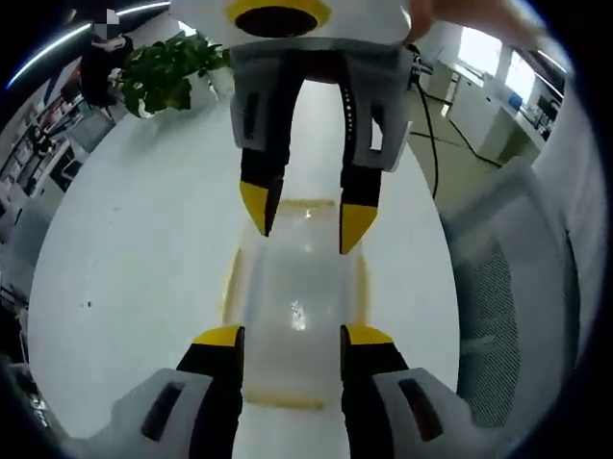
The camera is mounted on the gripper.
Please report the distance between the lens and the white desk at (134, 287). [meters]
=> 0.219
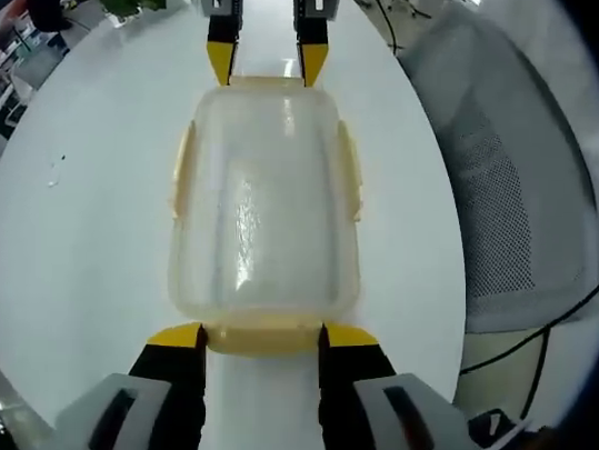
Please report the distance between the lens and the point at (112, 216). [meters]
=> 0.219
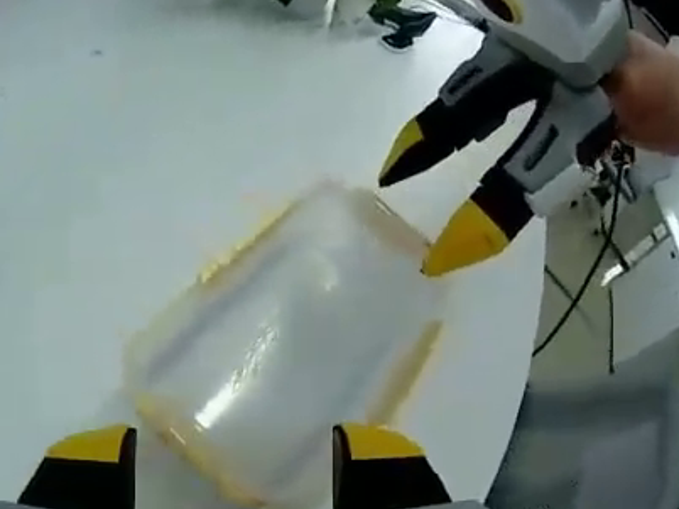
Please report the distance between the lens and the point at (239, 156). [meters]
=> 0.297
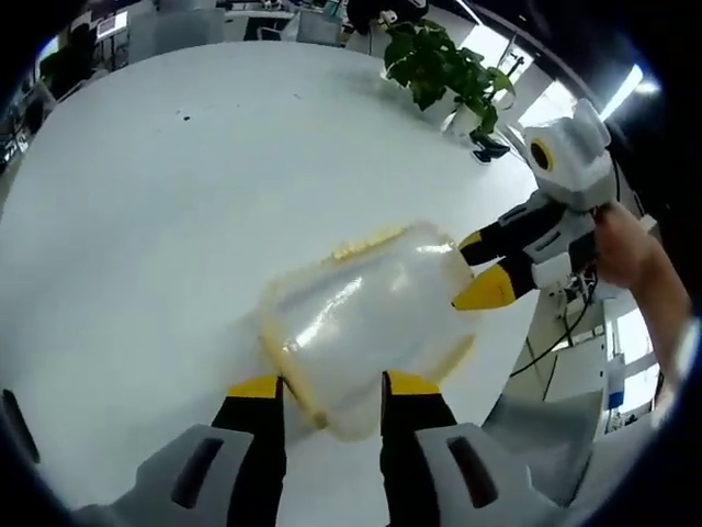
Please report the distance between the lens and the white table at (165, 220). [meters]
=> 0.182
